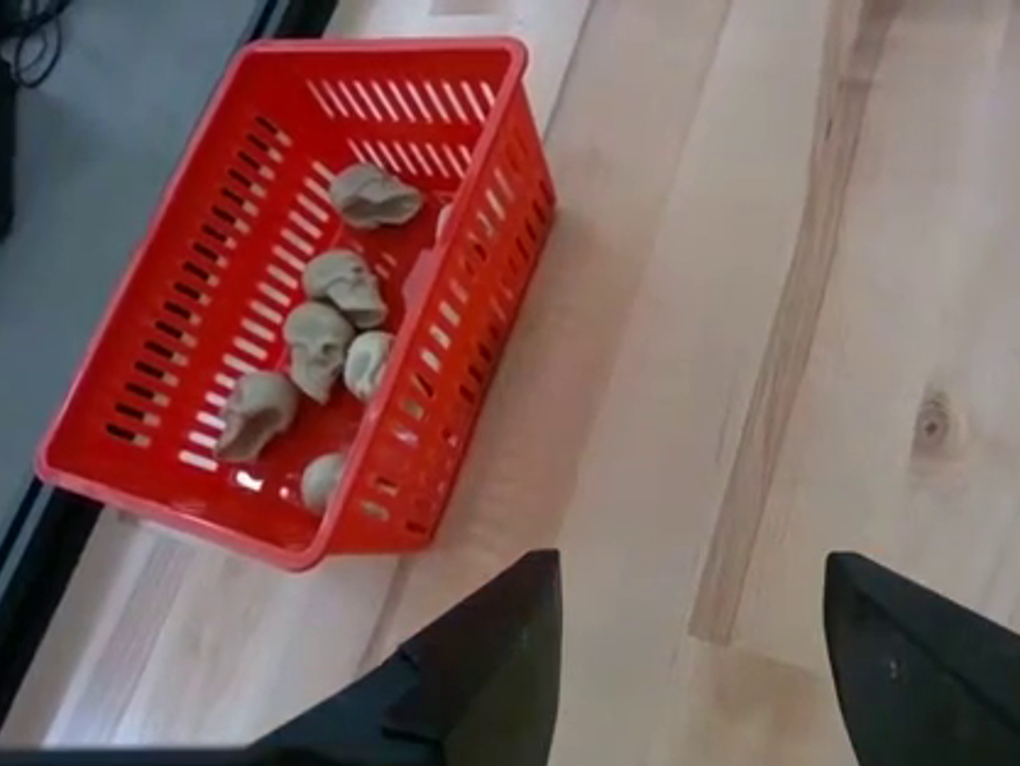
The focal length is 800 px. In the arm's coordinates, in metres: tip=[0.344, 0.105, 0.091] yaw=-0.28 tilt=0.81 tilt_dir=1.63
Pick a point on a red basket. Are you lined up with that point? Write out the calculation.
Red basket: at (299, 292)
Where the gripper would land if lowered vertically: (797, 672)
Error right in the picture ≈ -0.160 m
Error up in the picture ≈ 0.135 m
Picture right, in the arm's axes = (cos(yaw), sin(yaw)) = (cos(-0.28), sin(-0.28)) = (0.961, -0.276)
Picture up, in the arm's axes = (-sin(yaw), cos(yaw)) = (0.276, 0.961)
Move = error right · picture right + error up · picture up = -0.160 · (0.961, -0.276) + 0.135 · (0.276, 0.961) = (-0.116, 0.174) m
Goal = tip + move = (0.344, 0.105) + (-0.116, 0.174) = (0.228, 0.279) m
Distance to move = √((-0.116)² + 0.174²) = 0.209 m
Lined up (within 0.02 m)? 0.209 ≥ 0.02, so no
